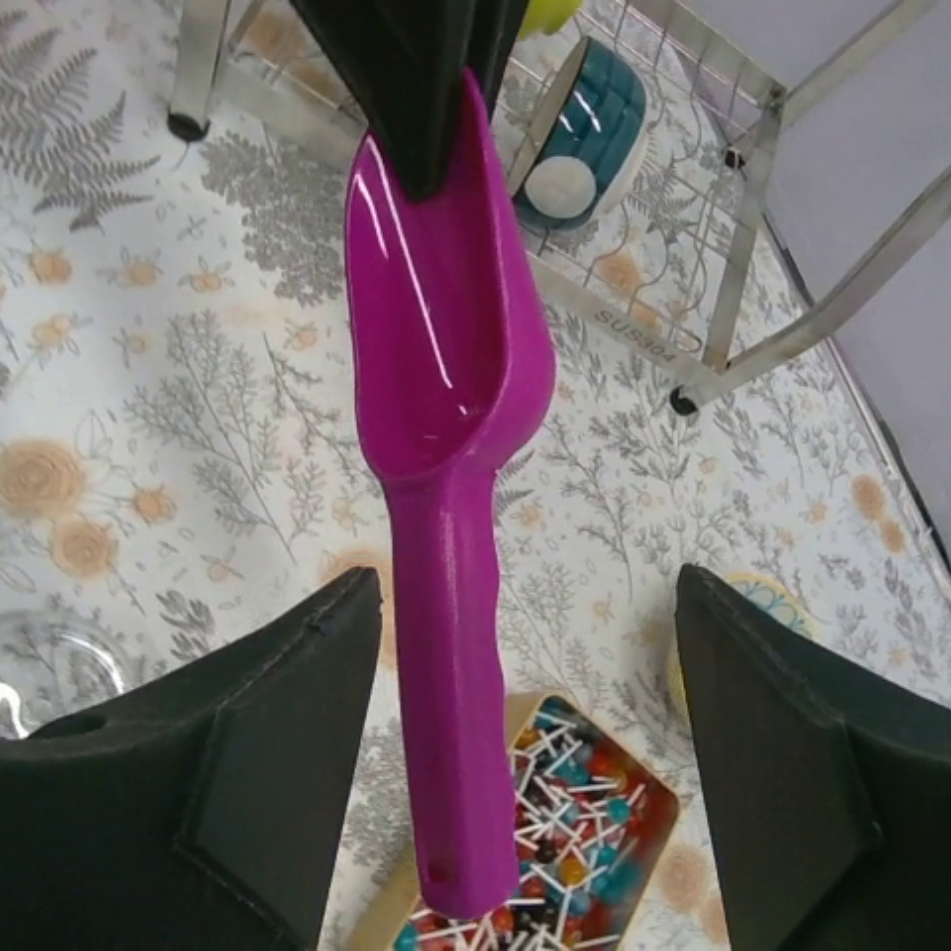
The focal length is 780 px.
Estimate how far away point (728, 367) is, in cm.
54.4
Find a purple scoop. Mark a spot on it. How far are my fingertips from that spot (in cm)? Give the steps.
Where the fingertips would meet: at (528, 584), depth: about 14.9 cm
Purple scoop: at (452, 345), depth: about 22.4 cm
Forward = object depth - fingertip depth = 22.4 - 14.9 = 7.5 cm
Right of the fingertips: about -2.2 cm
Down from the fingertips: about -5.9 cm
Distance = sqrt(forward^2 + right^2 + down^2) = sqrt(7.5^2 + (-2.2)^2 + (-5.9)^2) = 9.8 cm
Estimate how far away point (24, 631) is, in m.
0.367
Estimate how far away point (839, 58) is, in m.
0.589
